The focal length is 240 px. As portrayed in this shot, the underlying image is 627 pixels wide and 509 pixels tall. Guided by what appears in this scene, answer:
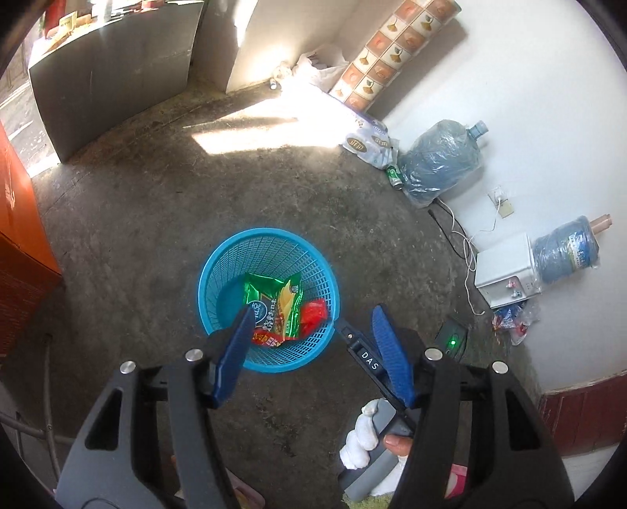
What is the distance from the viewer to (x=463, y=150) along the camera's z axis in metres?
0.761

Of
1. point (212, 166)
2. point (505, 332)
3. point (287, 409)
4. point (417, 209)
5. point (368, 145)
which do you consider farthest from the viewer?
point (505, 332)

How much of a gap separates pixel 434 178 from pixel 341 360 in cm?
81.1

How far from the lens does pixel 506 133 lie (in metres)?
0.751

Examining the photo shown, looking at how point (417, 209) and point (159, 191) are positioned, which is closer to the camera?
point (159, 191)

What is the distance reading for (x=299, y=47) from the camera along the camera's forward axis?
31.94 inches

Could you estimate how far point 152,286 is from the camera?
484mm

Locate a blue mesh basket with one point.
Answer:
(220, 270)

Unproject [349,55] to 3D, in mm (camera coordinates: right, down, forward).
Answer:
(171, -971, 907)

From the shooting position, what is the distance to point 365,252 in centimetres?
80.9

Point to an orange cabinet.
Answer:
(16, 219)

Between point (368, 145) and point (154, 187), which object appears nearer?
point (154, 187)

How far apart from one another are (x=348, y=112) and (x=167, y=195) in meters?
0.780

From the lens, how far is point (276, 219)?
2.295 feet

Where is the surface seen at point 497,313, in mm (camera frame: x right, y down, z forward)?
(1111, 397, 1123)

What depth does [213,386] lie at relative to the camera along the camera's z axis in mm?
65

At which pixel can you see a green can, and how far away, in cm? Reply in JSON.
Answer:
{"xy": [395, 176], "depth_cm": 98.1}

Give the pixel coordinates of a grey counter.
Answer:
(110, 71)

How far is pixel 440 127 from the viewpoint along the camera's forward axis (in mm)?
800

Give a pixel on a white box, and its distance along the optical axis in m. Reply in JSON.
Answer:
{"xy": [506, 274], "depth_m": 0.940}

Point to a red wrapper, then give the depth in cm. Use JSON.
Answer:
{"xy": [314, 313], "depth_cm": 44.1}

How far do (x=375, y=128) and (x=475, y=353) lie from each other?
3.944 feet

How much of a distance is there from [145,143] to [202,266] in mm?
459
